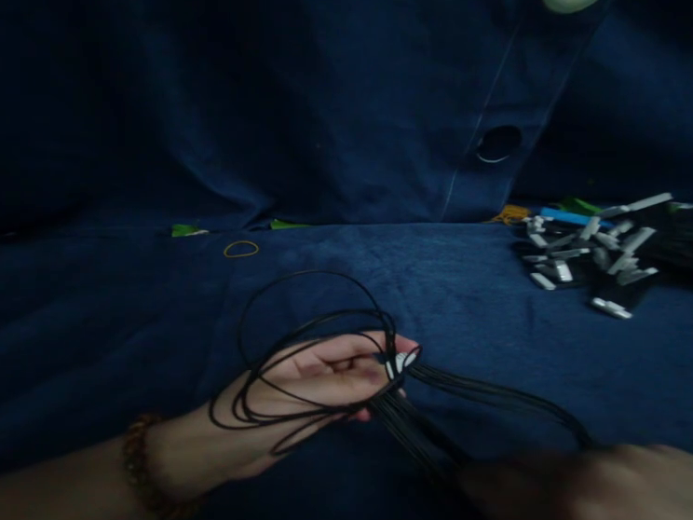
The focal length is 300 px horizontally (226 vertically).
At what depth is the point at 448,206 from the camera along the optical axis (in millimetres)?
412

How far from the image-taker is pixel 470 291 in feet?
1.021

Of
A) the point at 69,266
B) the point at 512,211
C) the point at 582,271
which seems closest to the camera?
the point at 582,271

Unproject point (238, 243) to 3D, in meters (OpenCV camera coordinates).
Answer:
(-0.144, -0.028, 0.388)

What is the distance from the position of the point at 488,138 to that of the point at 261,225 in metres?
0.319

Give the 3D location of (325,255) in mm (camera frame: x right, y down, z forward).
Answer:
(-27, -7, 371)

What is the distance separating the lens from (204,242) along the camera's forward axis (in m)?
0.396

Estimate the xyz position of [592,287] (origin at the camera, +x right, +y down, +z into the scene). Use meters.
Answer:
(0.246, 0.038, 0.308)

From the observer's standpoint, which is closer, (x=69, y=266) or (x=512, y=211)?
(x=69, y=266)

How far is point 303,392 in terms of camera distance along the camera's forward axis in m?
0.134

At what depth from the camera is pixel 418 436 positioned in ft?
0.475

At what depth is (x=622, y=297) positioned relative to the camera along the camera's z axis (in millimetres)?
293

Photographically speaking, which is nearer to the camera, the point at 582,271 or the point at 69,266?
the point at 582,271

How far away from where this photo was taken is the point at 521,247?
15.57 inches

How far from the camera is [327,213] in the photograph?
42.0cm

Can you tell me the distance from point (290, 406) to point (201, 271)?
26.3cm

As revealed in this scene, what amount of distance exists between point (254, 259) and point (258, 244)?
0.036 meters

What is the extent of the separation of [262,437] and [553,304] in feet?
0.957

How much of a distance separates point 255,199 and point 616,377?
17.17 inches

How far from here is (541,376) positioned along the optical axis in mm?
219

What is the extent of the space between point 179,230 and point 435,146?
0.366 meters

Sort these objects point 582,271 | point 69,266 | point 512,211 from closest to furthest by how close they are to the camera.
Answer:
point 582,271 → point 69,266 → point 512,211
